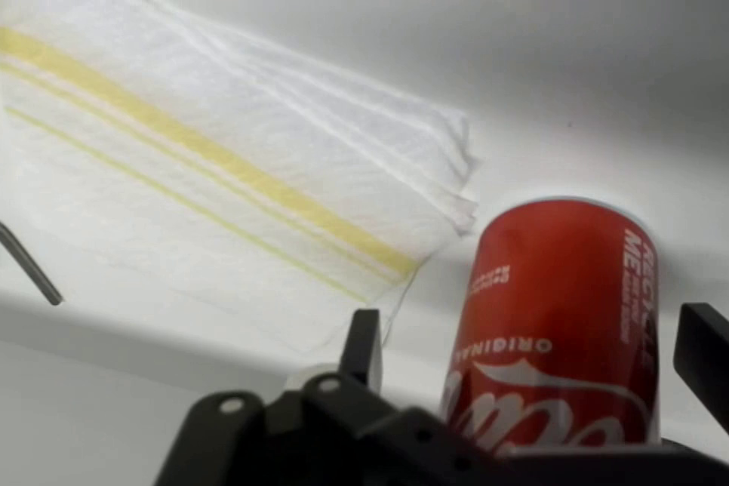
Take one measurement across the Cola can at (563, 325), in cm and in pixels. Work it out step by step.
Real size ≈ 5.4 cm
Edges: (459, 326), (658, 325)
Size in the image = √((658 - 459)² + (326 - 325)²) = 199 px
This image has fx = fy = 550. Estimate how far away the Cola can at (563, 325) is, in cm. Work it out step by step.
Distance from the camera = focal length · real size / size in the image = 550 · 5.4 / 199 = 14.9 cm
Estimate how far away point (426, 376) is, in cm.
28.0
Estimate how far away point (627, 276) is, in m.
0.151
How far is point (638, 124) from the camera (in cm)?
13.8
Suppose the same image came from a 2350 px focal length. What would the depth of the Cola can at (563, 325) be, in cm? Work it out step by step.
Distance from the camera = focal length · real size / size in the image = 2350 · 5.4 / 199 = 63.8 cm
